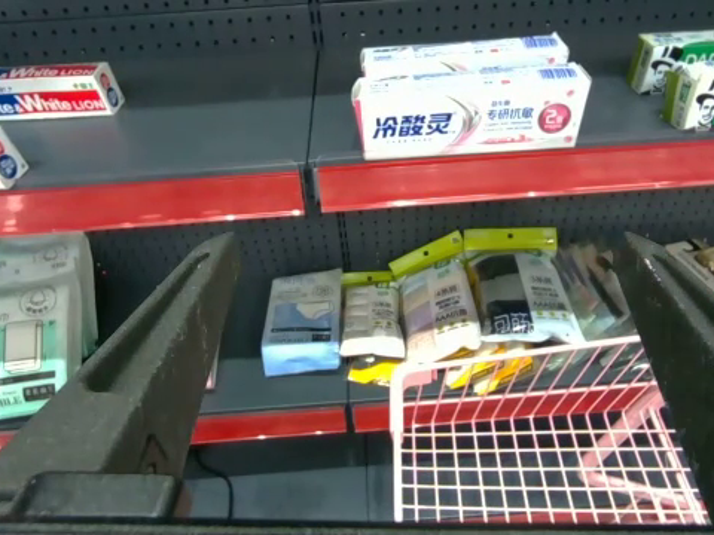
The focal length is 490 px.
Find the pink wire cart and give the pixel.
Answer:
(537, 431)

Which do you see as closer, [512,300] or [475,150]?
[475,150]

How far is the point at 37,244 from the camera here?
0.85 metres

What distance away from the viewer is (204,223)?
88.3 cm

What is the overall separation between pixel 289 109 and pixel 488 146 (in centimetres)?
21.9

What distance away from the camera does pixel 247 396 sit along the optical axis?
76.0cm

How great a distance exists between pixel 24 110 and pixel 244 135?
248 millimetres

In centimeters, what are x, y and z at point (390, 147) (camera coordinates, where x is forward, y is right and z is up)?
(41.5, 2.9, 10.1)

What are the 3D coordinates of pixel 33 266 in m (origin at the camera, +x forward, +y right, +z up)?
(0.830, -0.517, 0.001)

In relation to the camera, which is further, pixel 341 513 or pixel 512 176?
pixel 341 513

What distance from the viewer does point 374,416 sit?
738mm

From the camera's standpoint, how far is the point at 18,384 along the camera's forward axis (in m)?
0.76

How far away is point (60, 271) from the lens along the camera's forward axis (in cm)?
82.2

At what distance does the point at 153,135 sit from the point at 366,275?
48.0cm

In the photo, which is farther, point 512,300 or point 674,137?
point 512,300

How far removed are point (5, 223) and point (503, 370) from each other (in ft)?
1.99

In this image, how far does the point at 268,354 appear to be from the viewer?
2.509 ft

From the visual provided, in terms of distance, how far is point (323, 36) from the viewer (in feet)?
2.12
